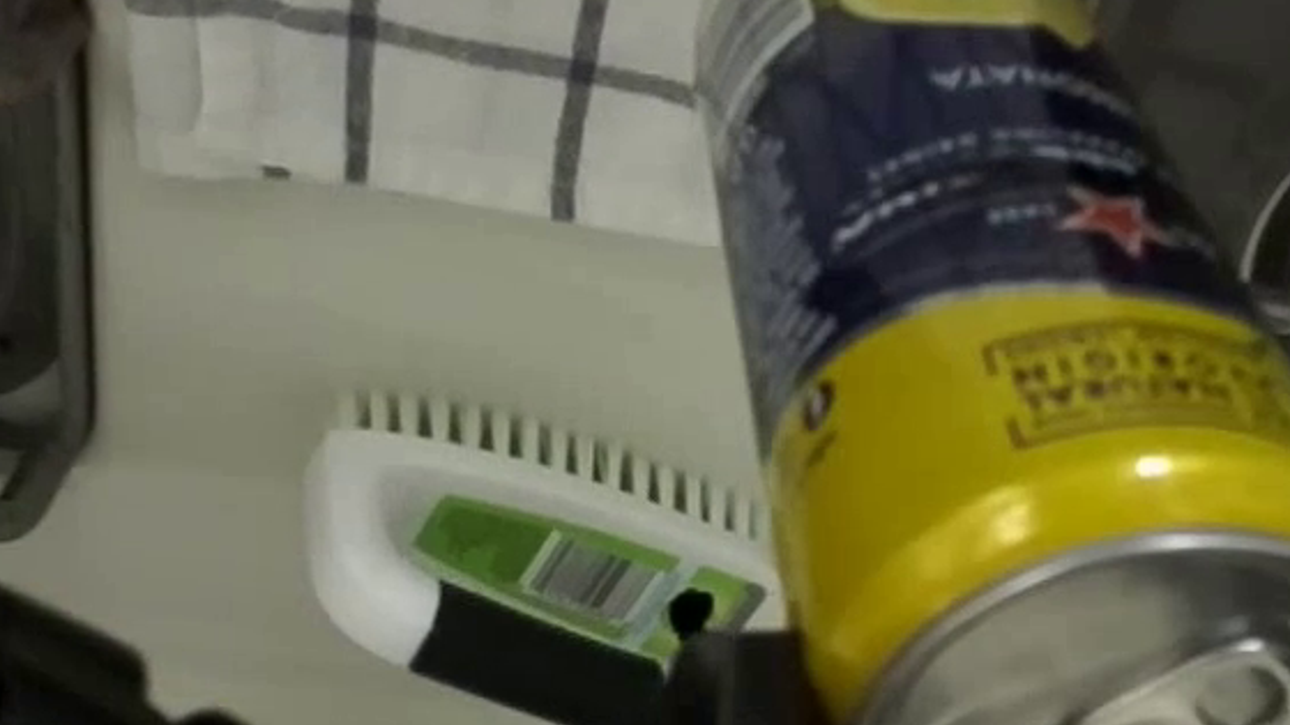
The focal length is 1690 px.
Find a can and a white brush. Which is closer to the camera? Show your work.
Can: pixel (991, 215), depth ≈ 15.8 cm
White brush: pixel (556, 571), depth ≈ 35.6 cm
Comparison: 15.8 < 35.6
Answer: can
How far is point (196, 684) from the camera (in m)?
0.394
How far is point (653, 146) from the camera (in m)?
0.317
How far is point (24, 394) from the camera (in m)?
0.345
